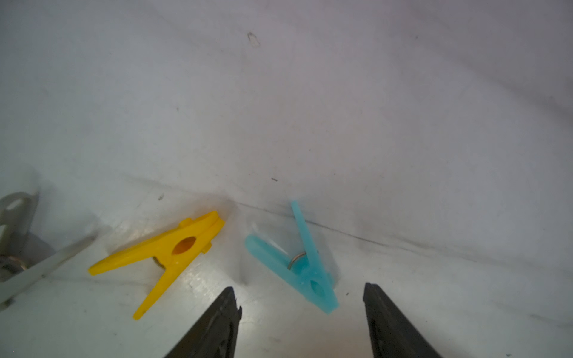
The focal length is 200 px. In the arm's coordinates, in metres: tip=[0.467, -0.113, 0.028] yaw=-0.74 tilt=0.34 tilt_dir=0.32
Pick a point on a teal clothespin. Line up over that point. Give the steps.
Teal clothespin: pixel (305, 272)
Spot straight below the gripper: (290, 281)
Offset right in the image ≈ 0.007 m
Offset up in the image ≈ 0.004 m
Image right, in the arm's axes = (cos(yaw), sin(yaw)) = (cos(-0.74), sin(-0.74)) = (0.738, -0.674)
Image up, in the arm's axes = (-sin(yaw), cos(yaw)) = (0.674, 0.738)
Move = offset right × image right + offset up × image up = 0.007 × (0.738, -0.674) + 0.004 × (0.674, 0.738) = (0.008, -0.002) m
New position = tip + move = (0.467, -0.113) + (0.008, -0.002) = (0.475, -0.115) m
Distance to move = √(0.008² + (-0.002)²) = 0.008 m
Lined up before the move (within 0.02 m)? 0.008 < 0.02, so yes
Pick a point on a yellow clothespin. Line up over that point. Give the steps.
Yellow clothespin: pixel (173, 251)
Spot straight below the gripper: (290, 281)
Offset right in the image ≈ -0.054 m
Offset up in the image ≈ 0.022 m
Image right, in the arm's axes = (cos(yaw), sin(yaw)) = (cos(-0.74), sin(-0.74)) = (0.738, -0.674)
Image up, in the arm's axes = (-sin(yaw), cos(yaw)) = (0.674, 0.738)
Move = offset right × image right + offset up × image up = -0.054 × (0.738, -0.674) + 0.022 × (0.674, 0.738) = (-0.025, 0.053) m
New position = tip + move = (0.467, -0.113) + (-0.025, 0.053) = (0.442, -0.060) m
Distance to move = √((-0.025)² + 0.053²) = 0.059 m
Lined up before the move (within 0.02 m)? 0.059 ≥ 0.02, so no
